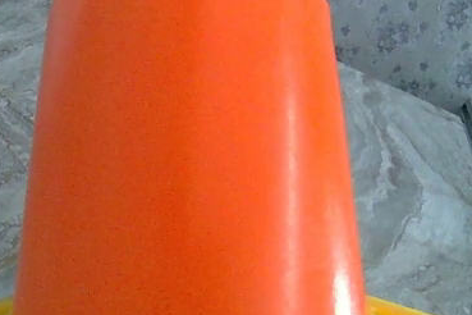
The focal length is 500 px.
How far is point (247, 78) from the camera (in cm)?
6.5
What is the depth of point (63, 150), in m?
0.065
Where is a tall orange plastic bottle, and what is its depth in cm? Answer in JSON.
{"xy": [189, 298], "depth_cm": 5.5}
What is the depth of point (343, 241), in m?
0.067
